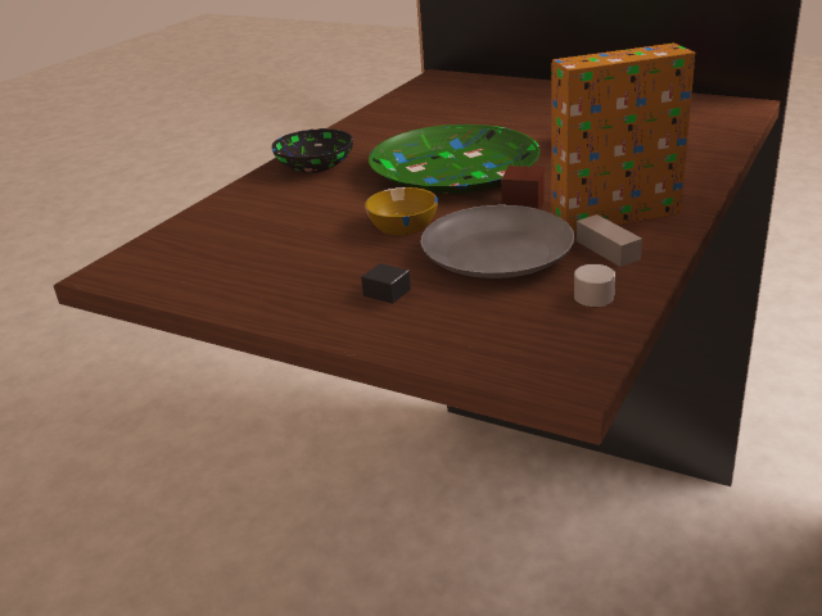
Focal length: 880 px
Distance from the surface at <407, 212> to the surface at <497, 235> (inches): 6 inches
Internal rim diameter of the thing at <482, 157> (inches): 10 inches
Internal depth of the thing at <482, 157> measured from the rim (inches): 1 inch
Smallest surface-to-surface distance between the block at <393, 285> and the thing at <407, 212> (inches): 4 inches
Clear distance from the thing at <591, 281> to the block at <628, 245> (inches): 2 inches
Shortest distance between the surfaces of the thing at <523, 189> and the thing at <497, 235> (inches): 1 inch
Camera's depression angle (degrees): 30°
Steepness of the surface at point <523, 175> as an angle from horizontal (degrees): 2°
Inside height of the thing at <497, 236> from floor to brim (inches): 1 inch
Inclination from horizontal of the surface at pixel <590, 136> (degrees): 90°
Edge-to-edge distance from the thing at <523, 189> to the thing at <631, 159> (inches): 1 inch
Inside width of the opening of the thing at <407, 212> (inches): 4 inches
